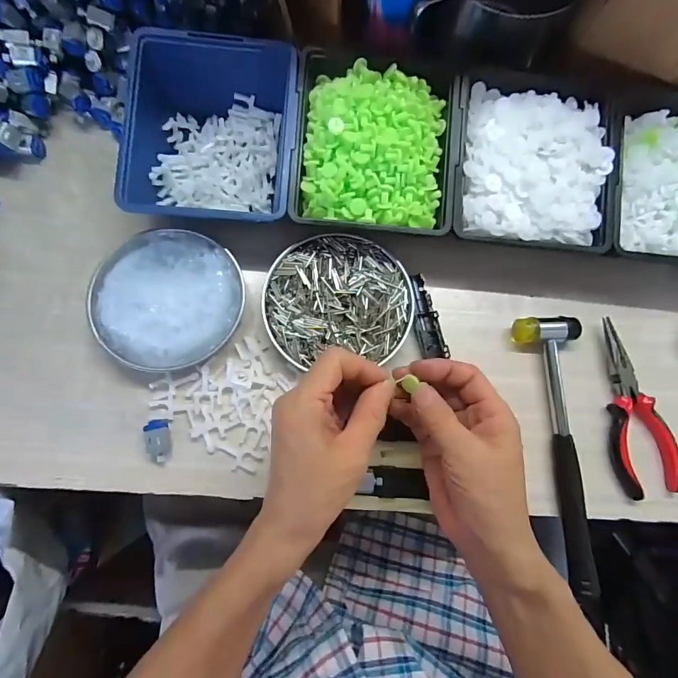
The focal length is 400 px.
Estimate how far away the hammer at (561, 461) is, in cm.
35.2
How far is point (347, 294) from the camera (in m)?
0.356
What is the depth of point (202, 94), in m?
0.339
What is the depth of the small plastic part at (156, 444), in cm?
33.8
